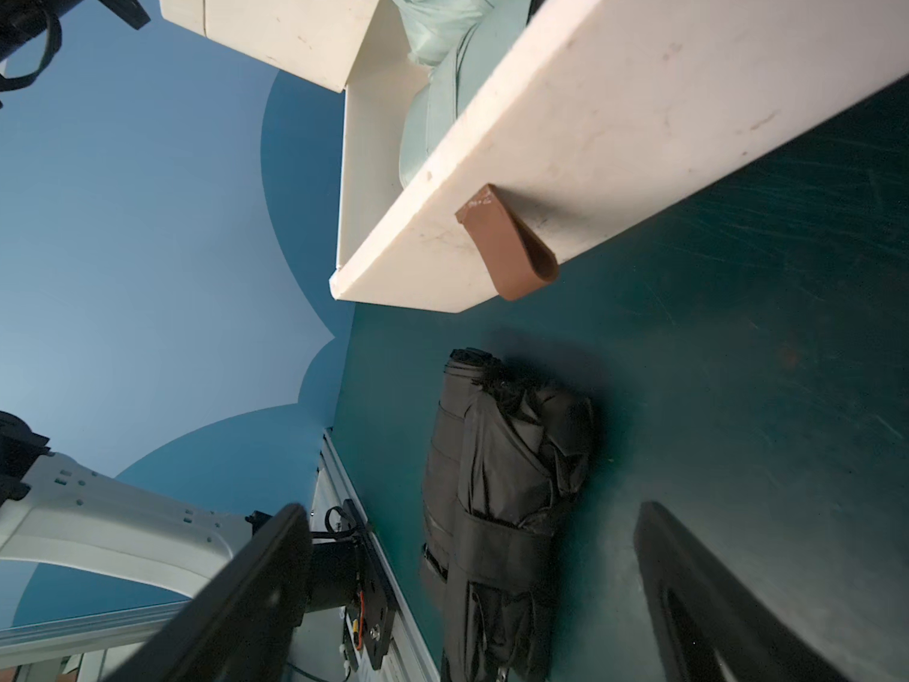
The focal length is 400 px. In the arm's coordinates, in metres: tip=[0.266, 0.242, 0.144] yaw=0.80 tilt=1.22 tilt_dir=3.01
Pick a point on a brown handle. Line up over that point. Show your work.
Brown handle: at (518, 258)
Going straight down, the gripper lands at: (754, 519)
Error right in the picture: about 0.007 m (measured parallel to the ground, though from here the point appears left of the landing spot)
Error up in the picture: about 0.070 m
Picture right, in the arm's axes = (cos(yaw), sin(yaw)) = (cos(0.80), sin(0.80)) = (0.697, 0.717)
Picture up, in the arm's axes = (-sin(yaw), cos(yaw)) = (-0.717, 0.697)
Move = error right * picture right + error up * picture up = 0.007 * (0.697, 0.717) + 0.070 * (-0.717, 0.697) = (-0.045, 0.054) m
Target = tip + move = (0.266, 0.242) + (-0.045, 0.054) = (0.221, 0.296) m
Distance to move = sqrt((-0.045)^2 + 0.054^2) = 0.070 m
Lined up before moving (within 0.02 m)? 0.070 >= 0.02, so no
